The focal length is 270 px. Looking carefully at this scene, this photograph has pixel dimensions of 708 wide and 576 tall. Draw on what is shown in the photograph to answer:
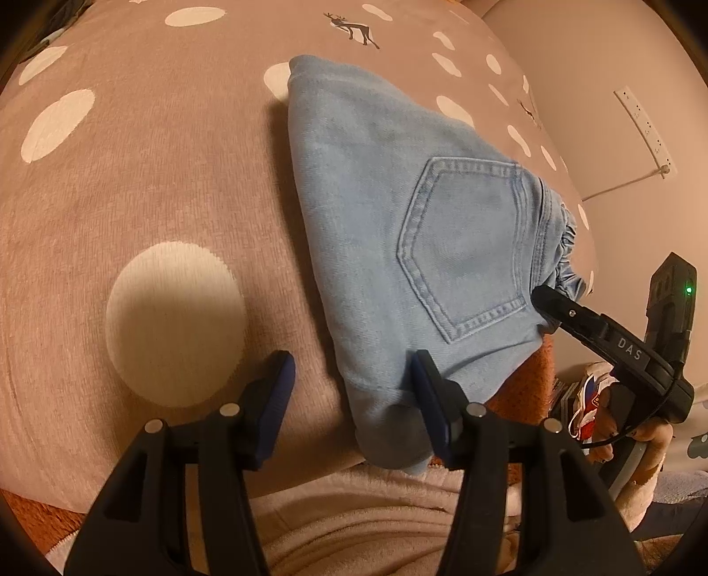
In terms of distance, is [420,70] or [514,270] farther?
[420,70]

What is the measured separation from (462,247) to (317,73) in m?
0.12

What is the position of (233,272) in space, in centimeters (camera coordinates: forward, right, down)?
(11.0, -5.3, -0.7)

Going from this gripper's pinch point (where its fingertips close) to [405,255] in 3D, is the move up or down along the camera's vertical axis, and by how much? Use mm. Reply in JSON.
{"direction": "up", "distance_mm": 51}

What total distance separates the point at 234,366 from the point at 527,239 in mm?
194

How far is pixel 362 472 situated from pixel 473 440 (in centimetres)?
18.4

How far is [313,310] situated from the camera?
0.408 ft

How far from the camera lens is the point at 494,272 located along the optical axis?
153 millimetres

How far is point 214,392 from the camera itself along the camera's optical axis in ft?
0.31

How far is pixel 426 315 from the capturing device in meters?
0.13

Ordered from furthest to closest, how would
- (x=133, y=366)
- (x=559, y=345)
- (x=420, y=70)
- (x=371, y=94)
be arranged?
(x=559, y=345), (x=420, y=70), (x=371, y=94), (x=133, y=366)

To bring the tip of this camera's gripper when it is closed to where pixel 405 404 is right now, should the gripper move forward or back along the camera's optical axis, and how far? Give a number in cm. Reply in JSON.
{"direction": "back", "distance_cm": 2.1}

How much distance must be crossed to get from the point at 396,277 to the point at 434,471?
0.685 ft

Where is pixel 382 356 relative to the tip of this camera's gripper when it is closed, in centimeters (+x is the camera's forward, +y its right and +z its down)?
(-1.9, 1.2, -0.7)

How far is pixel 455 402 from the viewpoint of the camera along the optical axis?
0.08 meters

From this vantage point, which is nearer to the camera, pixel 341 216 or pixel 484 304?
pixel 341 216

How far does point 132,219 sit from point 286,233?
7.8 centimetres

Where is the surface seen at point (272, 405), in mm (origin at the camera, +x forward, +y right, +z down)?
(82, -28, 39)

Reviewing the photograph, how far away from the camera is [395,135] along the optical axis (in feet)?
0.39

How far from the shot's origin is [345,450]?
11.4 centimetres

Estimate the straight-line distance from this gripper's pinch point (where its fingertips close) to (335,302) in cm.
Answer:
3.6

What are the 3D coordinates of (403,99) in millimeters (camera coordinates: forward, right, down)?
(121, 26, -104)

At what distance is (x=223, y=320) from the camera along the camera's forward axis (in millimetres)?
104

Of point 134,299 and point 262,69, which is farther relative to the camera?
point 262,69

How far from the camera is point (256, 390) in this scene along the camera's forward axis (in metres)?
0.09

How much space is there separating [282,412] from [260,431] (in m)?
0.02

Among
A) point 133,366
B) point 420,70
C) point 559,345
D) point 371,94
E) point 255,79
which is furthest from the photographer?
point 559,345
